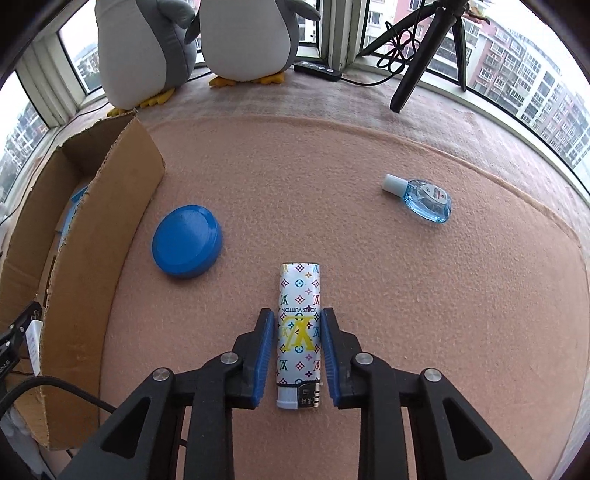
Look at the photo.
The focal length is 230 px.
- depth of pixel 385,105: 211 millimetres
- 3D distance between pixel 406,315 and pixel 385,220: 67 millimetres
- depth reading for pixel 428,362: 114 millimetres
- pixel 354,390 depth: 66 millimetres
